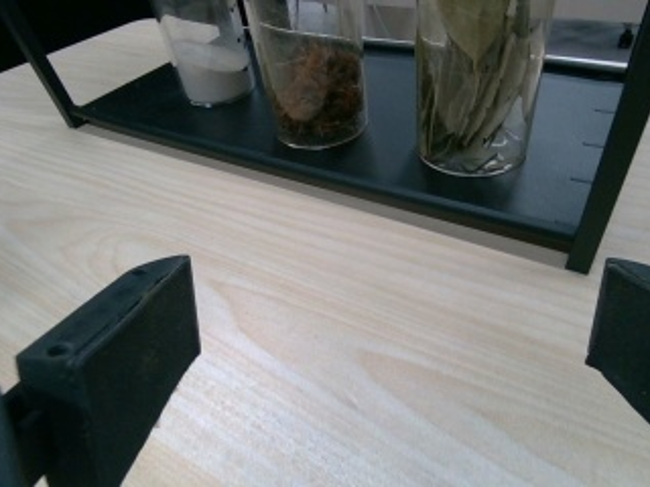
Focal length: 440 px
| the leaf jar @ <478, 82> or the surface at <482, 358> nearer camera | surface at <482, 358> |
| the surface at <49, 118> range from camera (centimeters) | 39.4 |
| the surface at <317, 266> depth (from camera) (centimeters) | 21.9 |
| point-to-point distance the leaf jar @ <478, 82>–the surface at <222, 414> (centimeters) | 18.5 |
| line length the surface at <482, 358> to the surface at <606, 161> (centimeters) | 8.8 |
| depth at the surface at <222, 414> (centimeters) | 16.9 |
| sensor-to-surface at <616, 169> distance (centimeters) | 15.9 |
